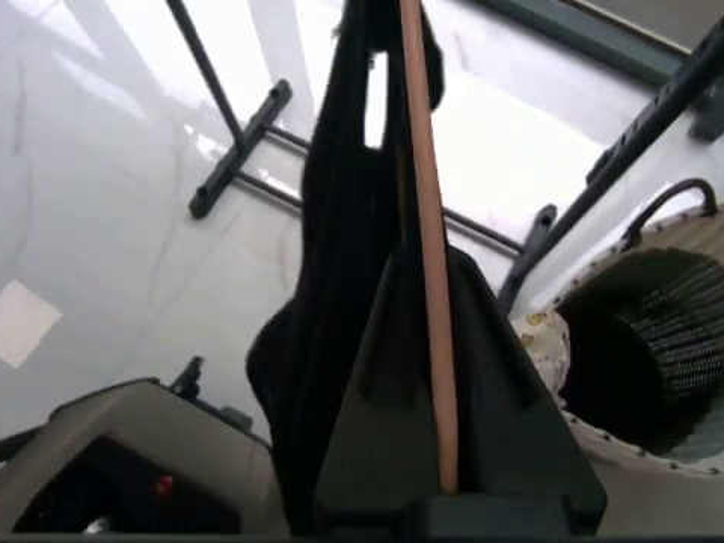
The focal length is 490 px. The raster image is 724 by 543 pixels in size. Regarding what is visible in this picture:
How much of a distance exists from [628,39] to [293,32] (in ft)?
2.791

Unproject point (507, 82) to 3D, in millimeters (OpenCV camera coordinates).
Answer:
(371, -481, 1220)

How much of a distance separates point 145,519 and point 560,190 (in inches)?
41.39

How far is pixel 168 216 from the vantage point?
1.134m

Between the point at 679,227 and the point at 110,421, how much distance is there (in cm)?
91.1

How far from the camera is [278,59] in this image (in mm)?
1259

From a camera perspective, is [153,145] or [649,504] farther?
[153,145]

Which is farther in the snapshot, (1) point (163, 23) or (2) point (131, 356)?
(1) point (163, 23)

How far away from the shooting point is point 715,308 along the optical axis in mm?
834

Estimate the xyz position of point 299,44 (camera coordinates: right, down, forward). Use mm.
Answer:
(-159, -588, 1270)

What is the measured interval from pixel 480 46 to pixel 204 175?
30.44 inches

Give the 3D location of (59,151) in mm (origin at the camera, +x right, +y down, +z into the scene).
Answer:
(-712, -284, 1183)

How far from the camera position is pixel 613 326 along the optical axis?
3.309 feet

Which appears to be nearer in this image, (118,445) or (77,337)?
(118,445)

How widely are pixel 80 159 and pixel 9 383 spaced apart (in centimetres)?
52.1

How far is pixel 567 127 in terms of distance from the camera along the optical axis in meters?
1.177

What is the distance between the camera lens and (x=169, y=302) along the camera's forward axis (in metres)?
1.074

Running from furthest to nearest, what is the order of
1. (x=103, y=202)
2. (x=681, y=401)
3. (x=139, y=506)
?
(x=103, y=202) > (x=681, y=401) > (x=139, y=506)

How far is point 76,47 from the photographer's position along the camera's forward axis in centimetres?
127.8

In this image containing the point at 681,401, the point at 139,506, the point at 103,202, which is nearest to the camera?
the point at 139,506

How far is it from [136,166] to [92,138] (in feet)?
0.450

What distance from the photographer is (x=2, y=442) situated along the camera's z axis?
822 millimetres

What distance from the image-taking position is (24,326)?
104.8cm
